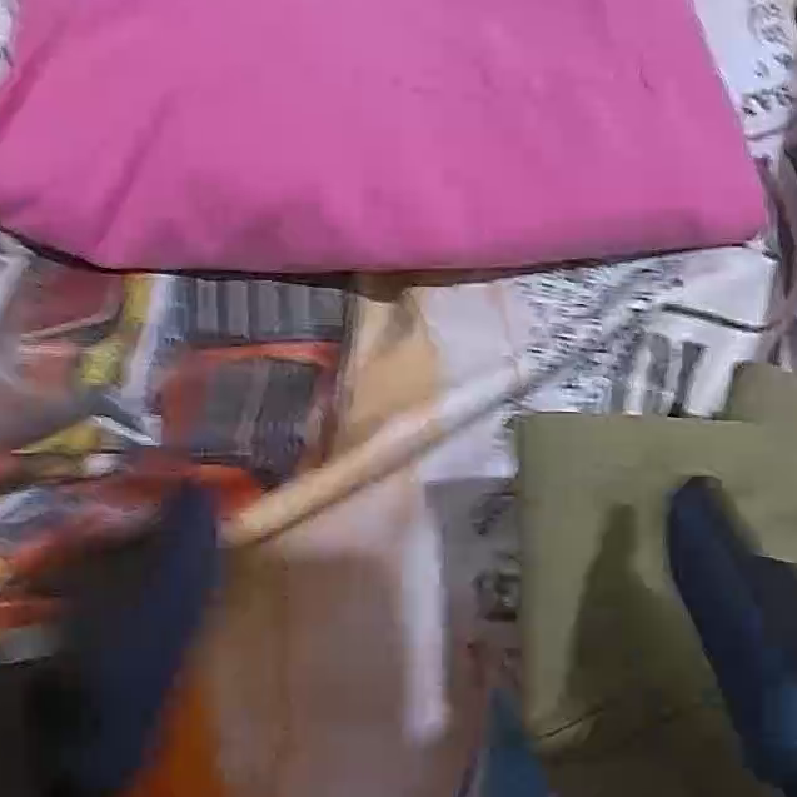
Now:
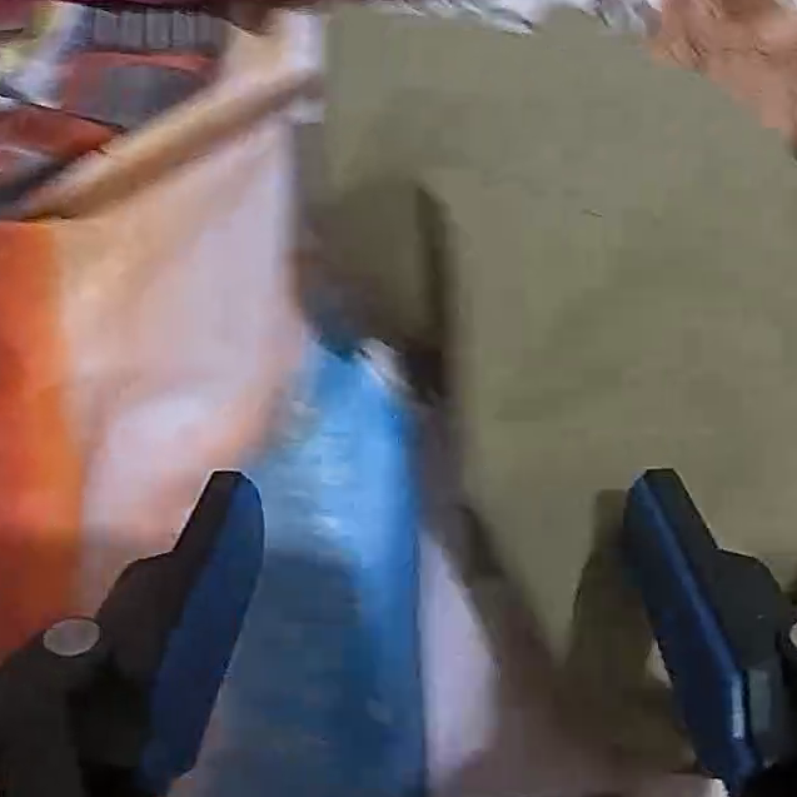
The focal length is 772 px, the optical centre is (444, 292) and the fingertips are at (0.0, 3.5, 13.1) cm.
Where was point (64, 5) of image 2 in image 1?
[156, 279]
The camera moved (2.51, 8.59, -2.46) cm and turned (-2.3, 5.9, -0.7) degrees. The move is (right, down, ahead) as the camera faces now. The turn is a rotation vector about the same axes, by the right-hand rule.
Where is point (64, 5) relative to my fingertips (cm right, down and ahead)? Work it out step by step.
Match in image 1: (156, 279)
Lens distortion: too large to triangulate
Depth ≈ 22.9 cm
Right of the camera ≈ -13.1 cm
Down from the camera ≈ -9.9 cm
From the fingertips = (right, down, depth) − fingertips = (-13.1, -9.9, 22.9) − (0.0, 3.5, 13.1) = (-13.1, -13.4, 9.8) cm
If I closed now, would that point be between the fingertips? no
